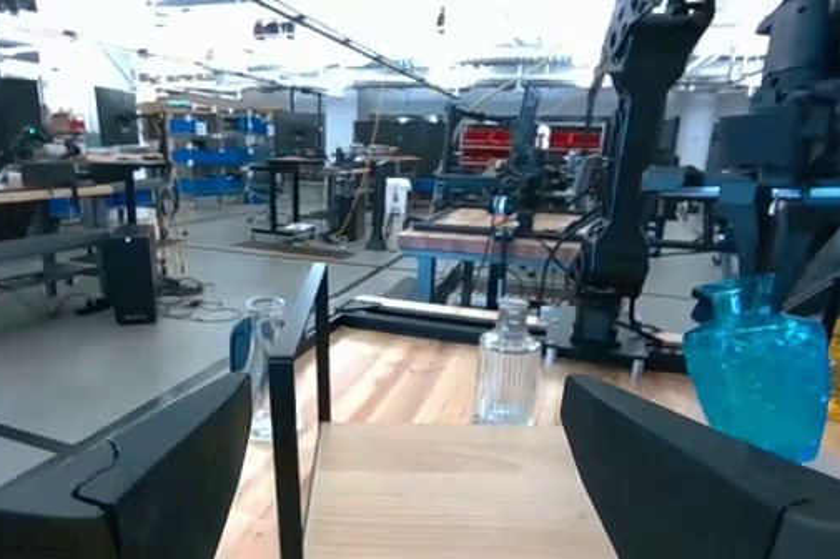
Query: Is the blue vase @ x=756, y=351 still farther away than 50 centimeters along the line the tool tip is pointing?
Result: No.
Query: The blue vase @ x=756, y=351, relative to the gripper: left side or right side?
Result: Right.
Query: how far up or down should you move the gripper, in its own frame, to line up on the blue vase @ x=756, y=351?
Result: 10.9 centimeters down.
